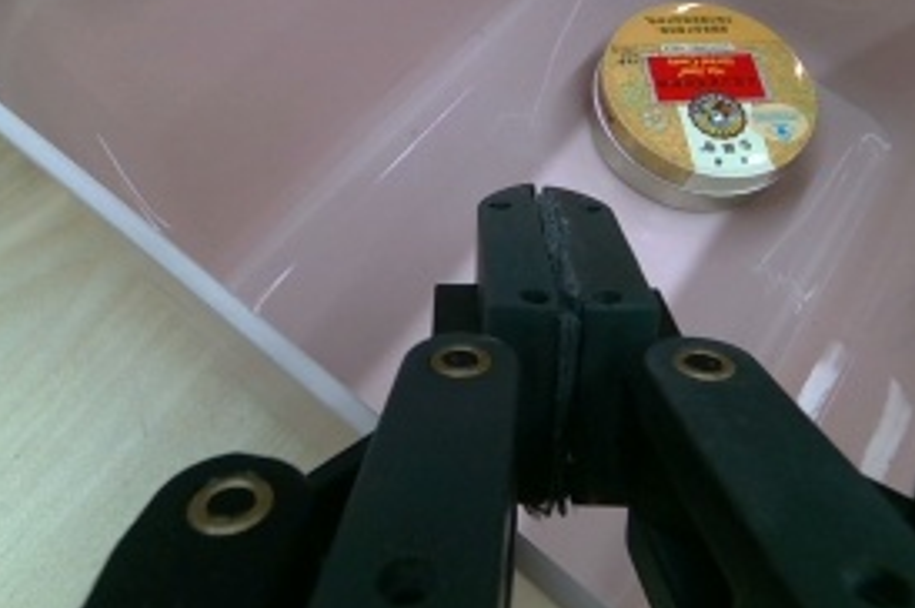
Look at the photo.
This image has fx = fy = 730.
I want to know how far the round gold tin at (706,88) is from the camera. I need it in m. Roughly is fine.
roughly 0.23m
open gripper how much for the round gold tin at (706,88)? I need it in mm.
roughly 70mm
